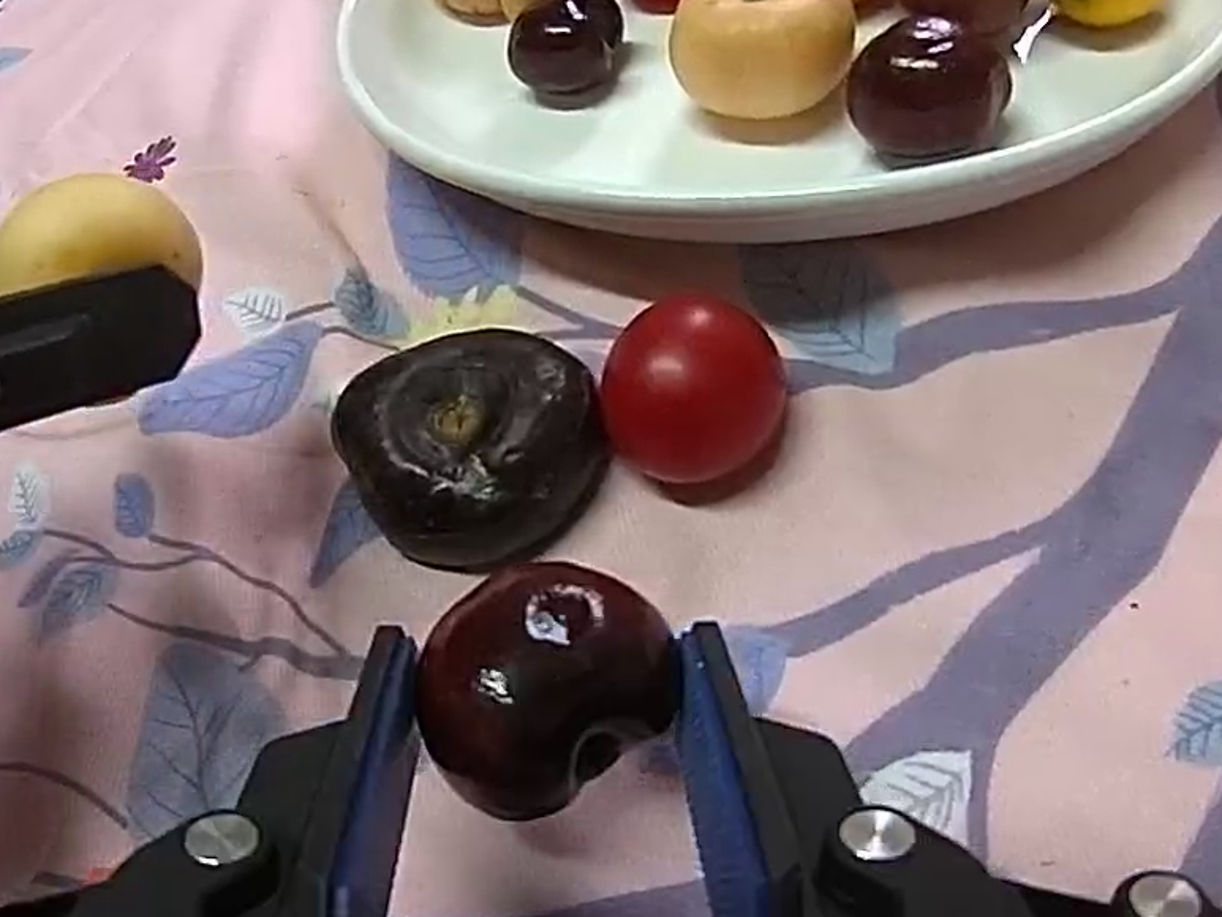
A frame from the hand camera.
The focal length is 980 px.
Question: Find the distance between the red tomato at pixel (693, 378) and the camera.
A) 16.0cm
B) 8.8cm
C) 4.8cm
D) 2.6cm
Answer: A) 16.0cm

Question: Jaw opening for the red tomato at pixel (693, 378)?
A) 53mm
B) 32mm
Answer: B) 32mm

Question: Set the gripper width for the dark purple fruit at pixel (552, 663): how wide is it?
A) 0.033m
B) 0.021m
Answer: A) 0.033m

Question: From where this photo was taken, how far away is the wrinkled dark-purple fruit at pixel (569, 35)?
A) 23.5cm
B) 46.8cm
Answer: A) 23.5cm

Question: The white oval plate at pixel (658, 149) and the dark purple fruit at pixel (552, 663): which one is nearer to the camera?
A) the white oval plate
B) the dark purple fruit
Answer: B) the dark purple fruit

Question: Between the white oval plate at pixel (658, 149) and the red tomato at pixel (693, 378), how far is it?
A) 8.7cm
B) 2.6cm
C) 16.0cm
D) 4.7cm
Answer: A) 8.7cm

